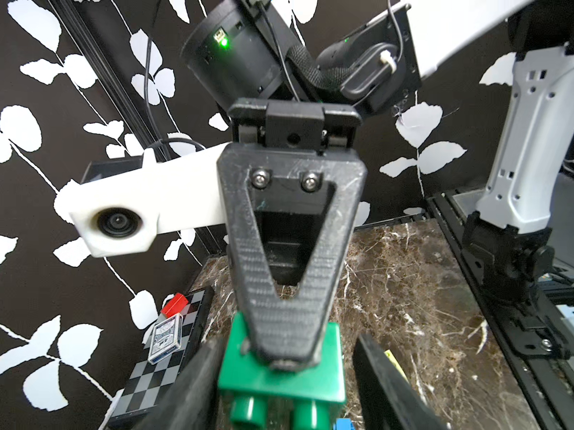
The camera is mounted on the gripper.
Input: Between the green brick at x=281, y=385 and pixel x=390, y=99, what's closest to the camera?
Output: the green brick at x=281, y=385
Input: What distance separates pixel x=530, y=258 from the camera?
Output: ~32.3 cm
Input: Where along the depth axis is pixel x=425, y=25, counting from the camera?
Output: ~17.9 cm
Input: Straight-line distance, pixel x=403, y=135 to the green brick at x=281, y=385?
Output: ~65.6 cm
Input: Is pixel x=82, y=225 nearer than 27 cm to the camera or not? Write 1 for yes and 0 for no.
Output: 1
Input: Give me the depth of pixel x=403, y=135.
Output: ~60.3 cm
